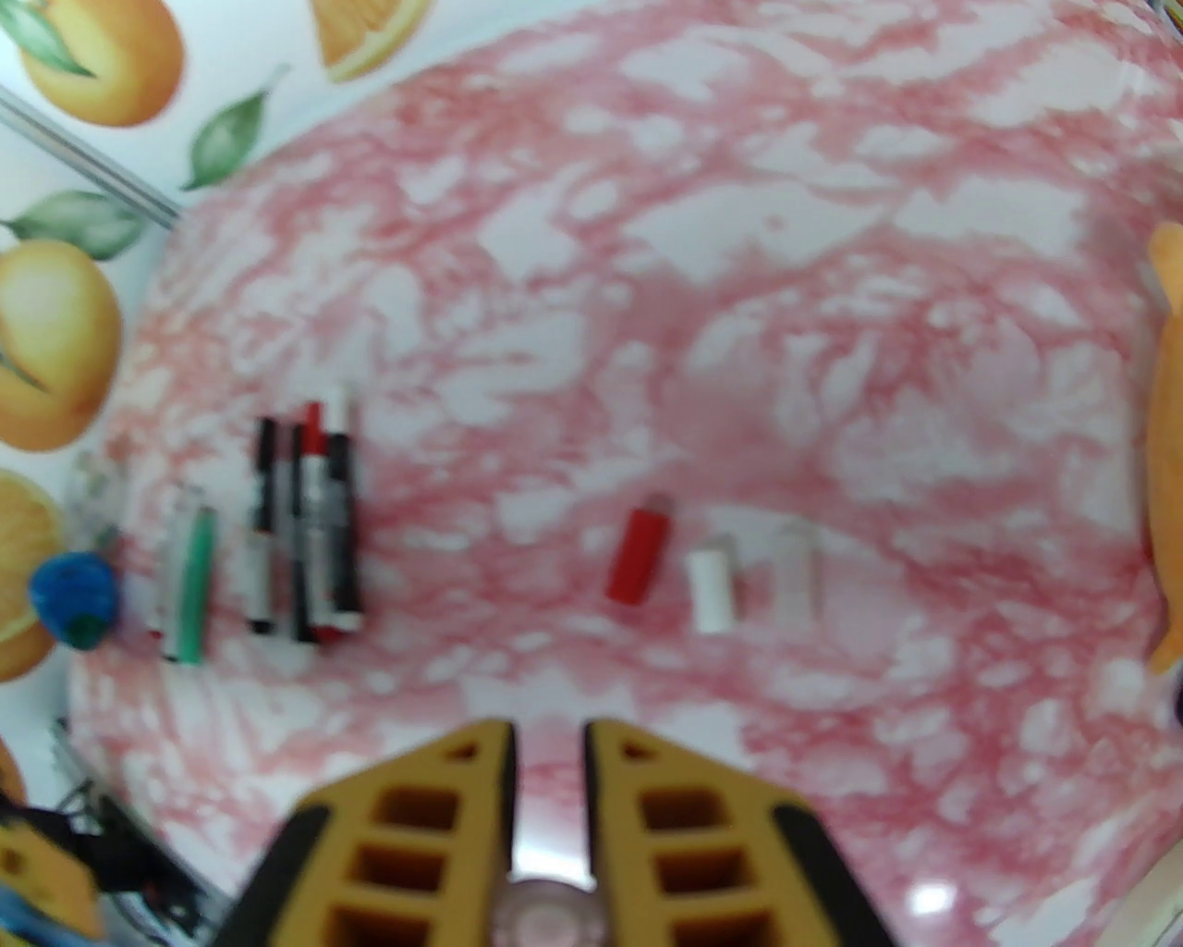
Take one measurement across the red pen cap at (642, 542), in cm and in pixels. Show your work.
Actual size ≈ 3.9 cm
Edges: (622, 603), (654, 509)
Size in pixels = √((654 - 622)² + (603 - 509)²) = 99 px
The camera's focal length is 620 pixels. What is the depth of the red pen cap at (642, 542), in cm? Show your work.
Distance from the camera = focal length × actual size / size in pixels = 620 × 3.9 / 99 = 24.4 cm
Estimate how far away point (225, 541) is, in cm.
38.8
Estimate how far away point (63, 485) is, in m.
0.586
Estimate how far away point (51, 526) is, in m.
0.564
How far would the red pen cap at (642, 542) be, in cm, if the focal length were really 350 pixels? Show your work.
Distance from the camera = focal length × actual size / size in pixels = 350 × 3.9 / 99 = 13.8 cm
